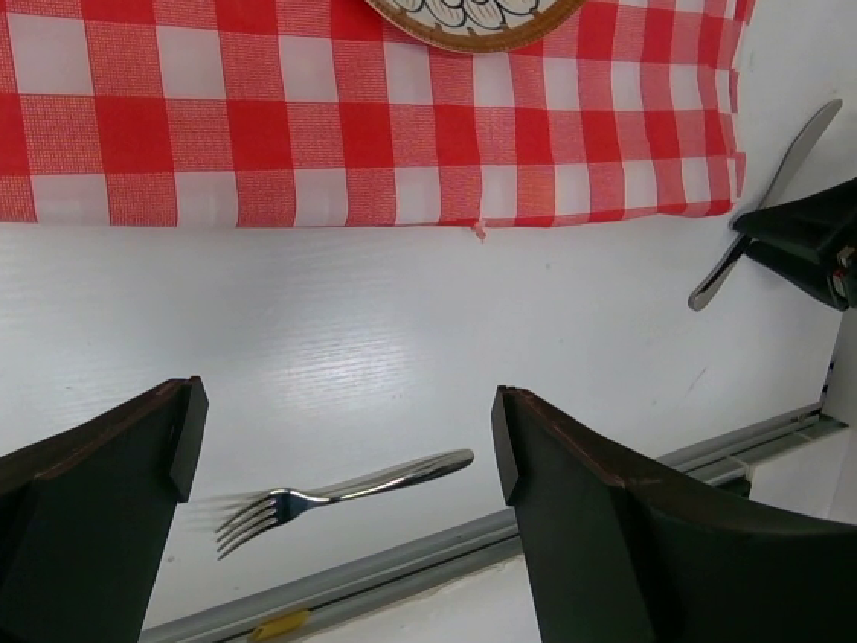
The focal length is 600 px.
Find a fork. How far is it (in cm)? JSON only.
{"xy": [272, 508], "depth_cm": 37.4}
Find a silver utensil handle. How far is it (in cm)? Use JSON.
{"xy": [432, 468], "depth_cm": 42.4}
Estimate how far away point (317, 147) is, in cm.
29.8
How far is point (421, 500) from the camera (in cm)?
43.1
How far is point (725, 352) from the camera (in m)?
0.548
